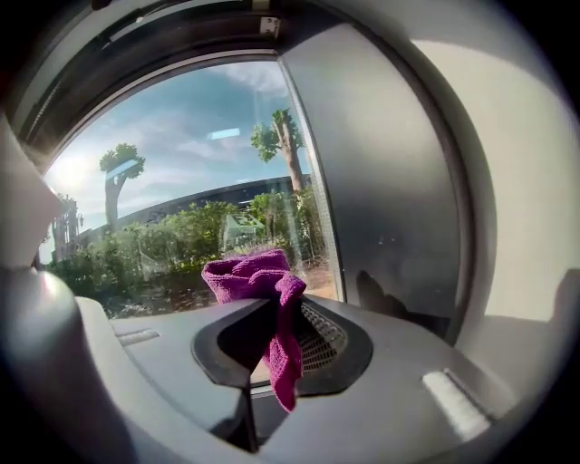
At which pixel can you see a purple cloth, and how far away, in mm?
(262,281), 100 mm

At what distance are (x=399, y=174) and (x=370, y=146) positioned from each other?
1.26 inches

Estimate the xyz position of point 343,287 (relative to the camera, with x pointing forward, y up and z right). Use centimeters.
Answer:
(15.4, -7.5, 6.9)

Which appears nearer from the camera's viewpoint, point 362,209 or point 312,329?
point 312,329

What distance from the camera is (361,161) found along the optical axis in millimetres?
99

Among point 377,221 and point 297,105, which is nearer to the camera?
point 377,221

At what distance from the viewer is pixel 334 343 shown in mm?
59

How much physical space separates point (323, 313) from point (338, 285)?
0.098 meters

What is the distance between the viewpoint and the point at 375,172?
89 millimetres

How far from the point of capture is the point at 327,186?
148mm

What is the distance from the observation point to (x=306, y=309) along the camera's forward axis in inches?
3.35

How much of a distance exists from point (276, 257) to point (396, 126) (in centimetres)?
13.1

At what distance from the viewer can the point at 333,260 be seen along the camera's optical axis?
161 mm

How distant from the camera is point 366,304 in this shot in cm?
12.3

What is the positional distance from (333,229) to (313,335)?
0.108 metres

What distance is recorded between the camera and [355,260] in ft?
0.431

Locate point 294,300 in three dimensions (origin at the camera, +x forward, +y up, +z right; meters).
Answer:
(0.092, -0.053, 0.004)

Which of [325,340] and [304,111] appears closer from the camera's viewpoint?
[325,340]
